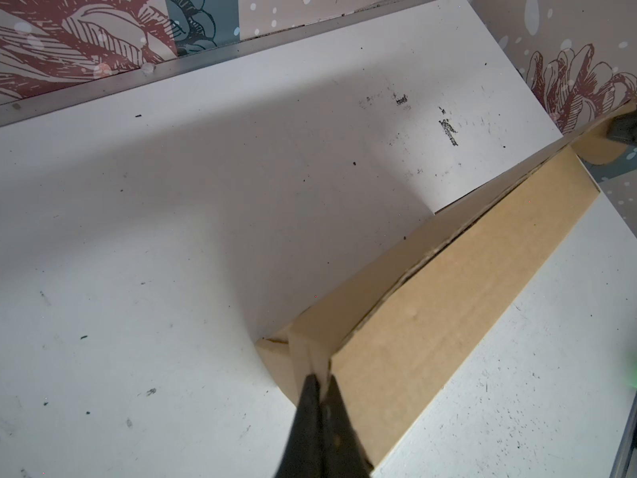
Q1. For pixel <370, 359> and pixel <45, 226>, which is farther from the camera?
(A) pixel <370, 359> (B) pixel <45, 226>
A1. B

Q2. Is pixel <617, 243> nearer to the camera than pixel <555, 288>, or the other way round?
(A) pixel <555, 288> (B) pixel <617, 243>
A2. A

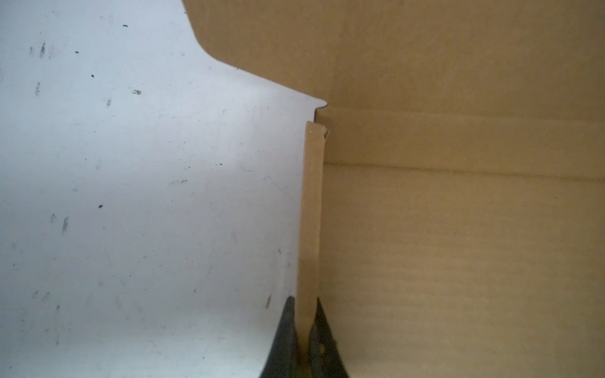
Q3. For pixel <156, 178> and pixel <190, 361>, which is farther from the camera?
(A) pixel <156, 178> (B) pixel <190, 361>
A3. A

Q4. Is pixel <309, 263> nearer to the camera than pixel <98, 104>, or the other way round?
(A) pixel <98, 104> (B) pixel <309, 263>
A4. B

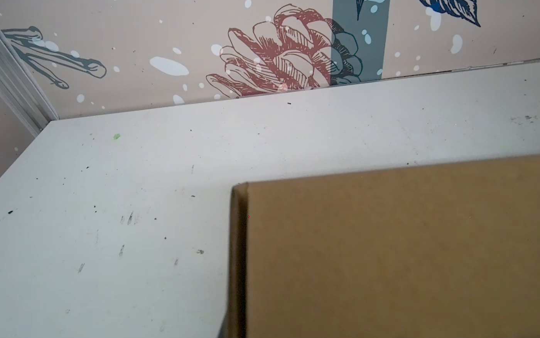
Q5. For pixel <113, 260> and pixel <24, 70>, which is farther from the camera?
(A) pixel <24, 70> (B) pixel <113, 260>
A5. A

Q6. Is pixel <356, 55> nearer to the camera than pixel <157, 187>, or the other way round?
(A) pixel <356, 55> (B) pixel <157, 187>
A6. B

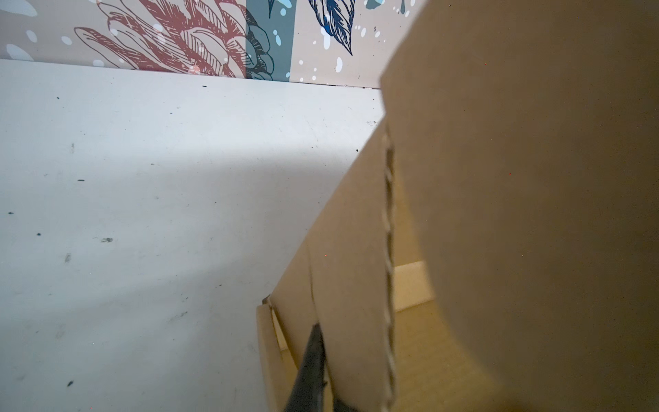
Q7. For pixel <206, 101> and pixel <143, 202>, which is farther from the camera?
(A) pixel <206, 101> (B) pixel <143, 202>
A7. A

Q8. Is pixel <191, 112> nearer to the camera than pixel <182, 46>, or the other way round?
(A) pixel <191, 112> (B) pixel <182, 46>
A8. A

